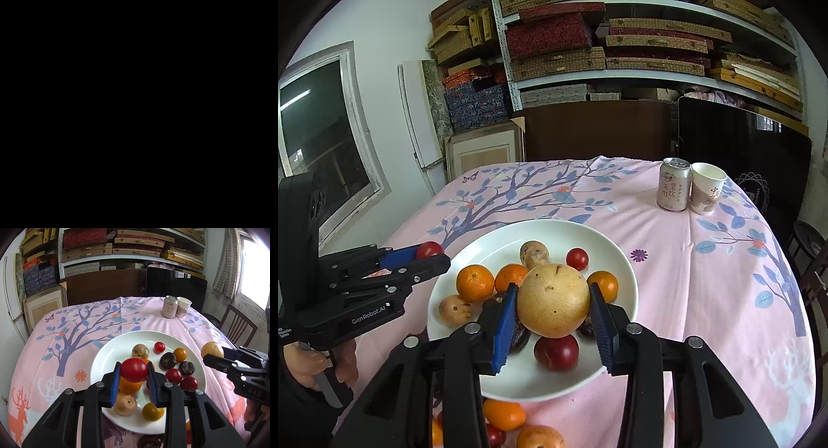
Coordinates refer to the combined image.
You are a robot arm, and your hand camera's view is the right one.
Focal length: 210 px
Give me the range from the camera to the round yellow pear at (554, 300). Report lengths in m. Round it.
0.10 meters
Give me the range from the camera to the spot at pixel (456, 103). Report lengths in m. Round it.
1.24 meters
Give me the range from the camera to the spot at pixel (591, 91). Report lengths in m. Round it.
1.00 meters
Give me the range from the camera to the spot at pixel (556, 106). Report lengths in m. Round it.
1.03 meters
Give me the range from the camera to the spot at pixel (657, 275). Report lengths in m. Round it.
0.26 meters
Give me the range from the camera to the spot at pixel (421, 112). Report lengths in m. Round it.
1.09 meters
